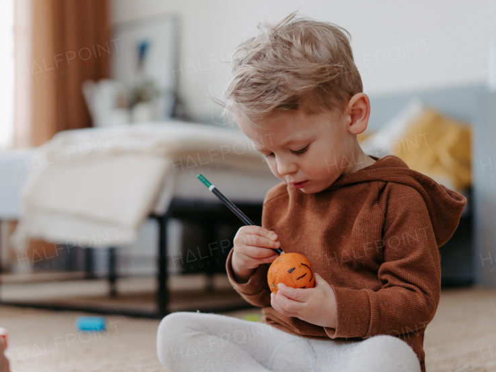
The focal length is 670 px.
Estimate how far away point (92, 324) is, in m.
1.648
